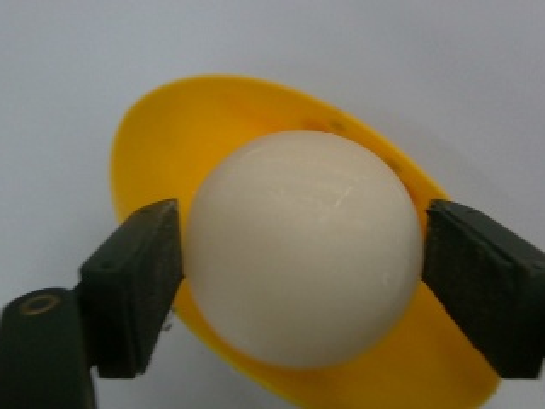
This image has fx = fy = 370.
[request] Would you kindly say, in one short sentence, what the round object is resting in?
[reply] The round object is resting in a yellow, oval, bowl-like dish.
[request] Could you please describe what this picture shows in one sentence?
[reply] A smooth, off-white, ball-like object sits in a yellow, oval, bowl-like dish on a pale surface, with dark gripper fingers on either side.
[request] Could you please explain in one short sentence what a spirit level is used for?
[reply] A spirit level is used to check whether a surface is perfectly horizontal or vertical.
[request] How much larger is the depth of the yellow bowl seen at x=160, y=144 than that of the point at x=540, y=280? Answer in a sentence.
[reply] The yellow bowl seen at x=160, y=144 is more remote from the camera than the point at x=540, y=280 by 54 mm.
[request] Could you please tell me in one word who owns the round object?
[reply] Unknown
[request] In this picture, how far from the camera is the white ball seen at x=305, y=247? Answer in a sentence.
[reply] In camera coordinates, the white ball seen at x=305, y=247 has a depth of 77 mm.
